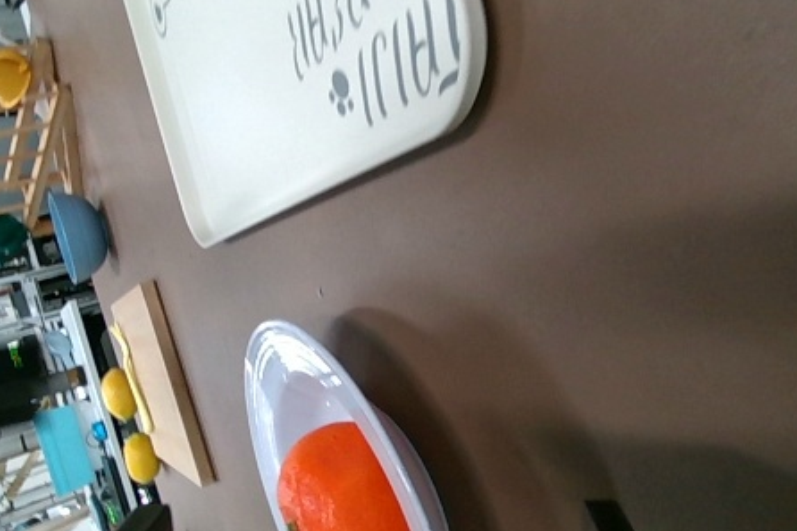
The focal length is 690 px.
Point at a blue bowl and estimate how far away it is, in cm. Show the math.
Position in the image: (77, 222)
Edges: (71, 196), (91, 273)
Apparent size = sqrt((91 - 71)^2 + (273 - 196)^2) = 80 px
True size ≈ 11.5 cm
Distance from the camera = focal length * true size / apparent size = 690 * 11.5 / 80 = 99.2 cm
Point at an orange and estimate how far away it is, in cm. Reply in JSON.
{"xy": [340, 508], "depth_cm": 29.6}
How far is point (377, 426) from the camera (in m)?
0.278
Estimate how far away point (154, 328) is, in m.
0.781
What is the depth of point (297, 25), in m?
0.314
